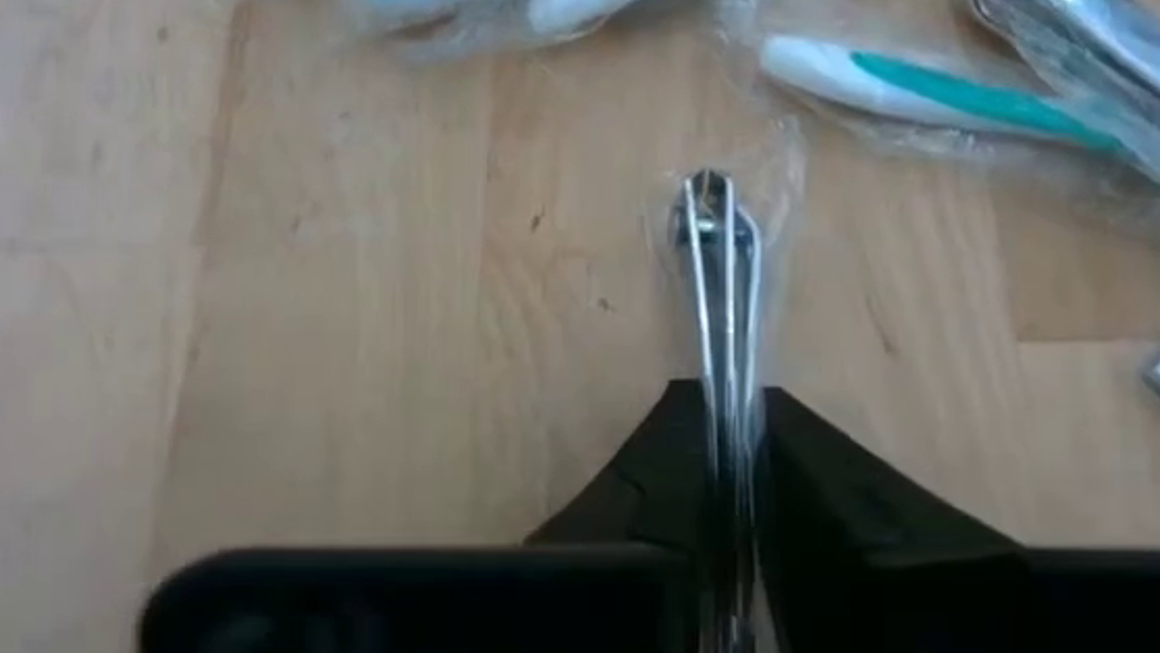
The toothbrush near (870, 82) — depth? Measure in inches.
4.8
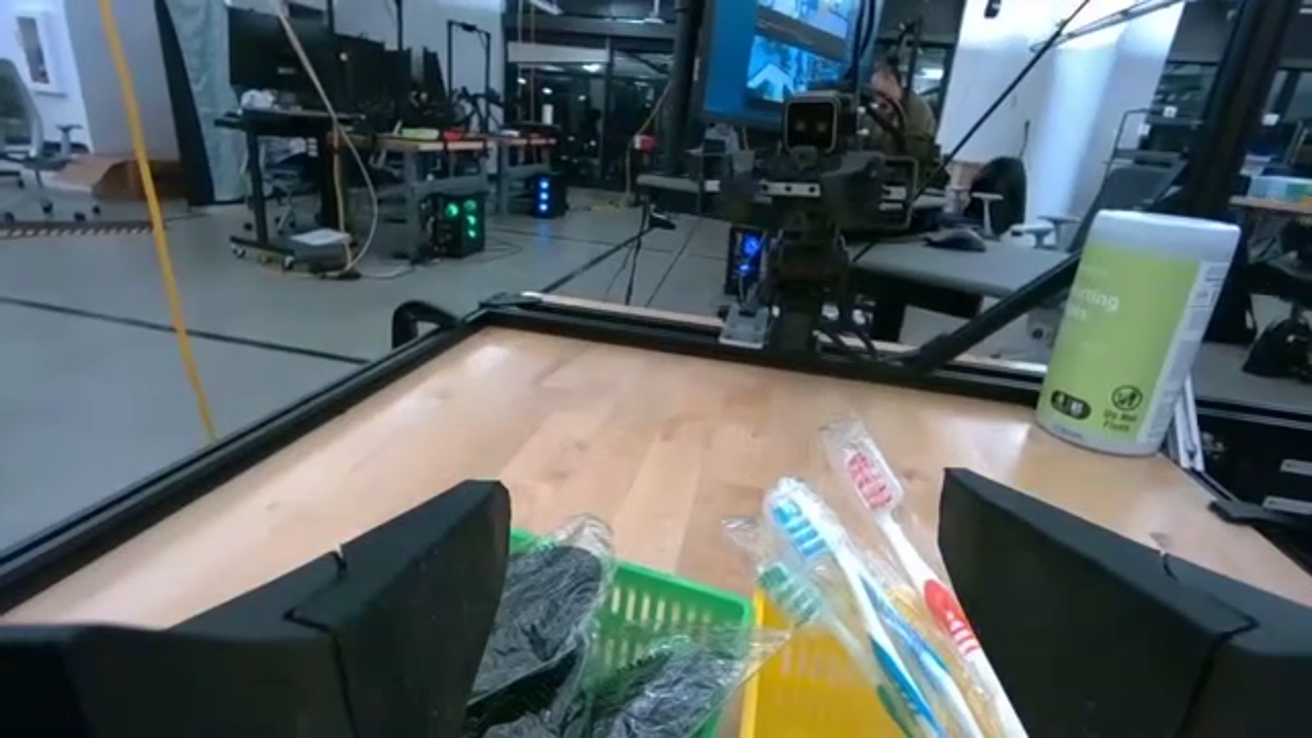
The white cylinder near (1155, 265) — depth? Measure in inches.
21.7
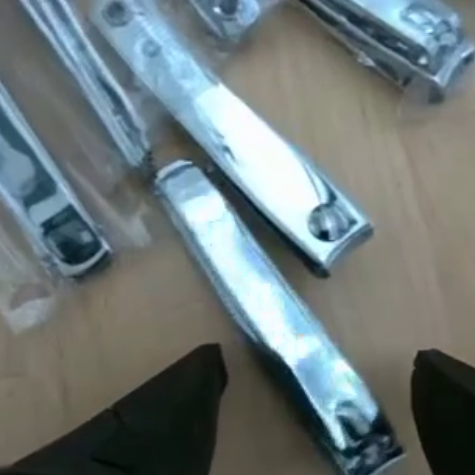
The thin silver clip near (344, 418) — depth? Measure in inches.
3.8
